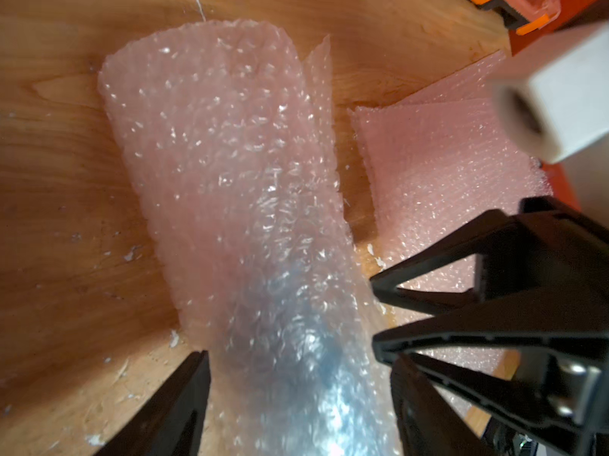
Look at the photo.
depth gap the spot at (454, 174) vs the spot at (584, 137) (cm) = 20.9
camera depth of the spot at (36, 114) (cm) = 9.9
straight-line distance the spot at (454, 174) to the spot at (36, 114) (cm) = 33.4
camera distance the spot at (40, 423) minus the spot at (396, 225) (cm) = -12.9
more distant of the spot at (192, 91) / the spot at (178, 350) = spot at (178, 350)
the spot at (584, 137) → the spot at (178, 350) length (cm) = 17.6
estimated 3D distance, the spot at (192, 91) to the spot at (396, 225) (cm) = 18.4
